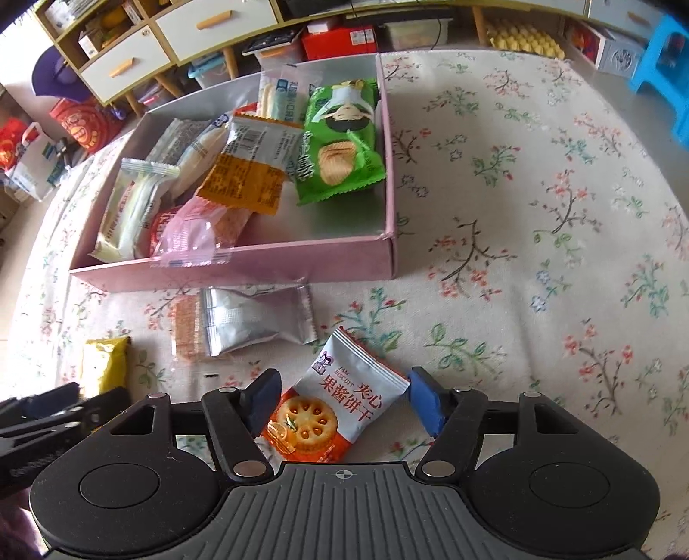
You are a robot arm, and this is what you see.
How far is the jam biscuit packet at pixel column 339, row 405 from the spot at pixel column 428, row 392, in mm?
Approximately 44 mm.
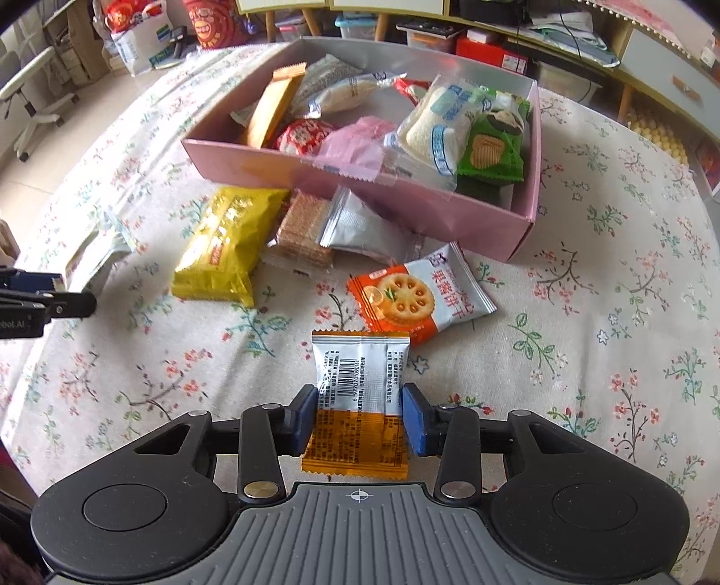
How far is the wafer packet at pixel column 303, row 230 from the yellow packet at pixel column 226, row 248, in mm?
Approximately 47 mm.
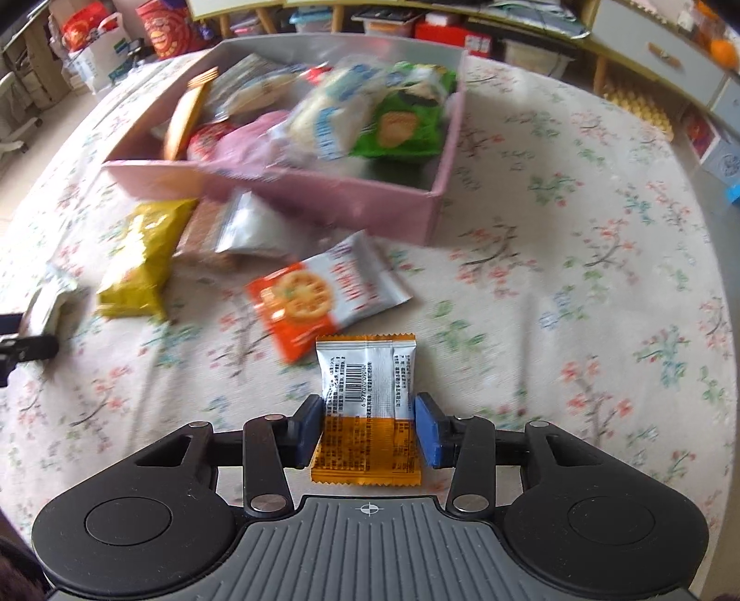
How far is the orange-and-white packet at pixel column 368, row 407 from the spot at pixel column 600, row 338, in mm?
Approximately 143 mm.
